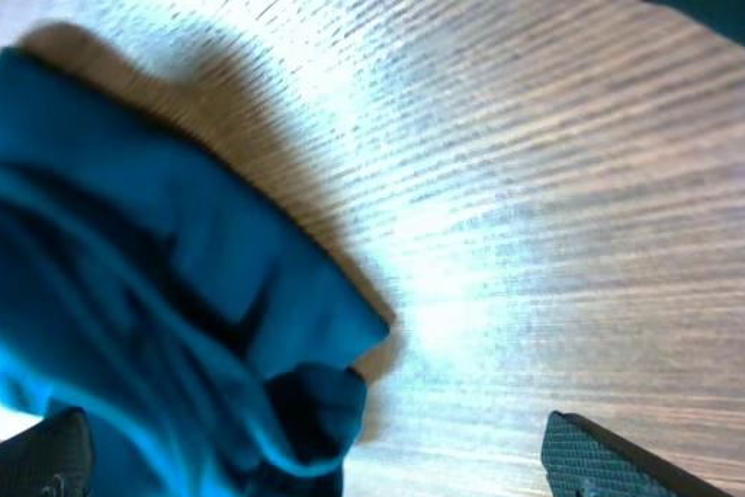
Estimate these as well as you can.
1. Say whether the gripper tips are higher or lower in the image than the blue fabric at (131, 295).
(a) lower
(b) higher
a
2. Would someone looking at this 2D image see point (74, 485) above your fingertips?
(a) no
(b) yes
a
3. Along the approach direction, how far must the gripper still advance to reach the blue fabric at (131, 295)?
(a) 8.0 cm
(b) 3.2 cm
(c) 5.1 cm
a
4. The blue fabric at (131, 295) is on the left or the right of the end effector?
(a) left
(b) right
a
